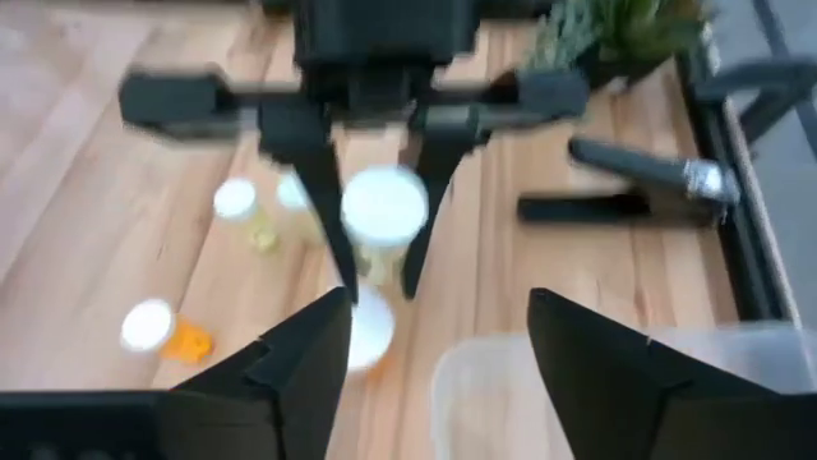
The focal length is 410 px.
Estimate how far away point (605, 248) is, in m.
0.30
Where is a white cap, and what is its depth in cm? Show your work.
Position in the image: (384, 203)
Edges: (341, 209), (426, 203)
Size in the image = sqrt((426 - 341)^2 + (209 - 203)^2) = 85 px
Actual size: about 2.6 cm
Depth = focal length * actual size / size in the image = 410 * 2.6 / 85 = 12.5 cm
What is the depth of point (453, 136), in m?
0.16
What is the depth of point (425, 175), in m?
0.17
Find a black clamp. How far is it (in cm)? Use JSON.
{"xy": [682, 193], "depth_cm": 26.4}
